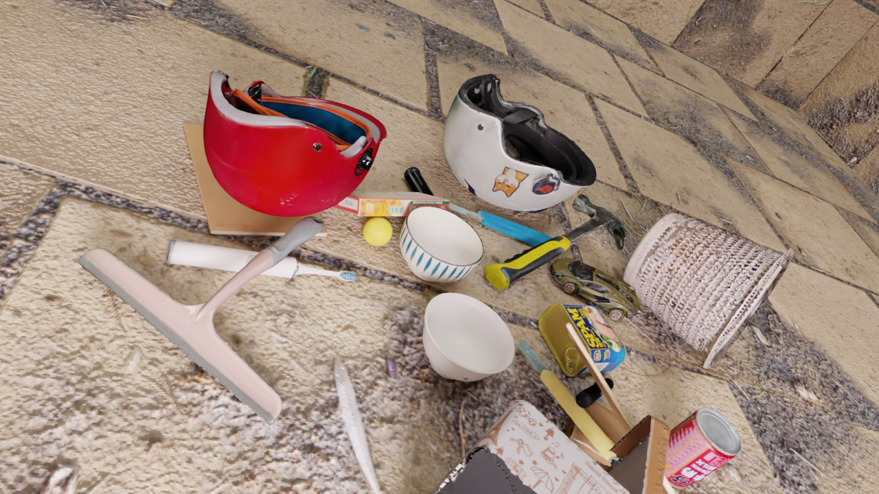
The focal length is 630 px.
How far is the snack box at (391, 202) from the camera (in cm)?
90.2
